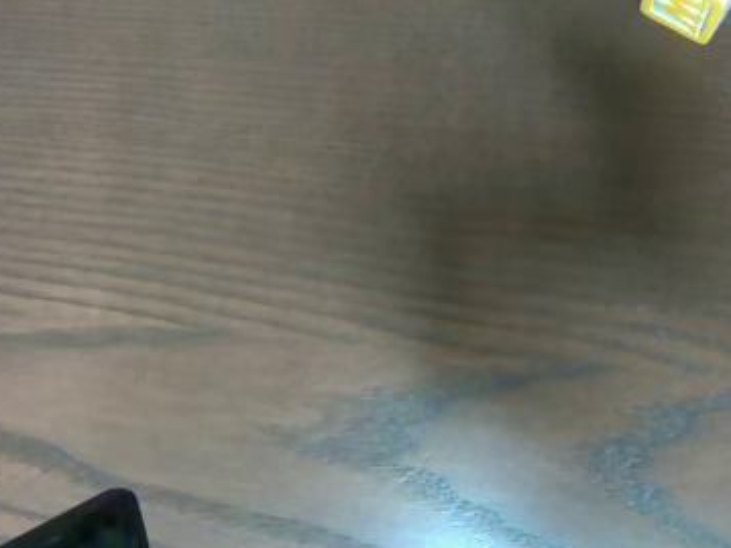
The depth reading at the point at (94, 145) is 30.5cm.
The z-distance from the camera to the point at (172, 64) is 30.3cm.
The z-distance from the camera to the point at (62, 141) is 30.9cm.
